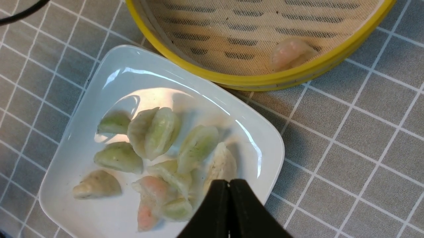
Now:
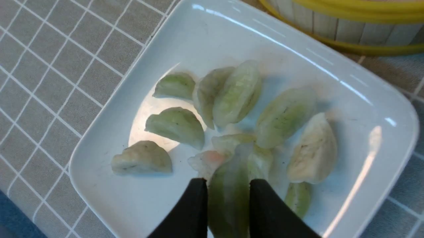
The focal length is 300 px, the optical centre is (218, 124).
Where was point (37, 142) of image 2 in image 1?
[9, 178]
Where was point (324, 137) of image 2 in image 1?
[224, 160]
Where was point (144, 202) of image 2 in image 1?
[105, 219]
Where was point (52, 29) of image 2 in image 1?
[0, 78]
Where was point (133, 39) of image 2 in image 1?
[73, 83]
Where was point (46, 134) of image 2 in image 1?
[15, 170]
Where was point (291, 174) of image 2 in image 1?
[205, 189]
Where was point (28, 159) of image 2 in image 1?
[4, 192]
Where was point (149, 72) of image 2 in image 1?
[91, 114]
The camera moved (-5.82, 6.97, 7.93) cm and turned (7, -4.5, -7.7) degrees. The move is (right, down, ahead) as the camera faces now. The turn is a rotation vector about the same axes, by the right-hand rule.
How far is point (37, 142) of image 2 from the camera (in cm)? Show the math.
In image 1: (9, 178)
Lens distortion: small
Corrected for the turn = (9, 178) rotated by (-7, 4.5, 7.7) degrees = (30, 186)
Shift in y = 186 - 142 = 44 px
Pixels from centre = 186 - 124 = 62 px
Depth = (focal length · move down - pixels from centre · move ahead) / shift = (300 · 6.97 - 62 · 7.93) / 44 = (2091 - 491.66) / 44 = 1599.34 / 44 = 36.3 cm
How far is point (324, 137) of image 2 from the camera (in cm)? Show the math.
In image 1: (224, 160)
Lens distortion: small
Corrected for the turn = (224, 160) rotated by (-7, 4.5, 7.7) degrees = (240, 200)
Shift in x = 240 - 324 = -84 px
Pixels from centre = 240 - 218 = 22 px
Depth = (focal length · move right - pixels from centre · move ahead) / shift = (300 · (-5.82) - 22 · 7.93) / (-84) = (-1746 - 174.46) / (-84) = -1920.46 / (-84) = 22.9 cm
